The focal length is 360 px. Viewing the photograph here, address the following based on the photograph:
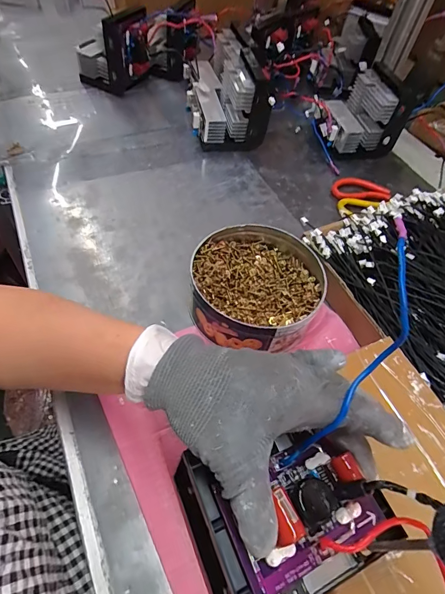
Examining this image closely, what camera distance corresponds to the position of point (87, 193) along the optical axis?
1.733ft

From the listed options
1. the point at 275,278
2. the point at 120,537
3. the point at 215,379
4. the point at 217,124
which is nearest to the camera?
the point at 215,379

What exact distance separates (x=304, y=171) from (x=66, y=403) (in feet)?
1.64

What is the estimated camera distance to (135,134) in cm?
61.5

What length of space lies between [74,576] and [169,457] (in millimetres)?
107

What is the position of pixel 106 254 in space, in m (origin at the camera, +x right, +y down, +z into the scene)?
(-0.148, -0.055, 0.465)

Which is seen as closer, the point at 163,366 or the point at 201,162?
the point at 163,366

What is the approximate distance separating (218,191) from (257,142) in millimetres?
134

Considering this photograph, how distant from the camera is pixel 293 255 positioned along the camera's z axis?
45.6cm

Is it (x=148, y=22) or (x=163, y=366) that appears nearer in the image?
(x=163, y=366)

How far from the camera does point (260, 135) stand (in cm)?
61.1

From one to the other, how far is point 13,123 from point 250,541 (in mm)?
686

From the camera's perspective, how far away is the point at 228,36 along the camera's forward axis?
63.6 cm

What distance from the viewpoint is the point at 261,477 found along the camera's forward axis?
0.670 feet

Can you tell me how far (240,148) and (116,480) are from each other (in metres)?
0.53

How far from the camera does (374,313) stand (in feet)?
1.39

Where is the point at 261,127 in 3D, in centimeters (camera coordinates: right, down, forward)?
(6.3, -27.9, 59.8)

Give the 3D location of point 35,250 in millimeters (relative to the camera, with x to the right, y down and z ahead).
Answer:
(-238, -59, 463)

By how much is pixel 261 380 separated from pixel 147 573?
20.0cm

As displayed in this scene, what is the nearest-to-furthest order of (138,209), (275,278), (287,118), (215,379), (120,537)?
(215,379), (120,537), (275,278), (138,209), (287,118)

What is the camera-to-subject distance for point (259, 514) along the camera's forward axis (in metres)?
0.20

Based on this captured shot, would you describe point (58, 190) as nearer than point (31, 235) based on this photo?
No

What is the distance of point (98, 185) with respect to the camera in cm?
54.3
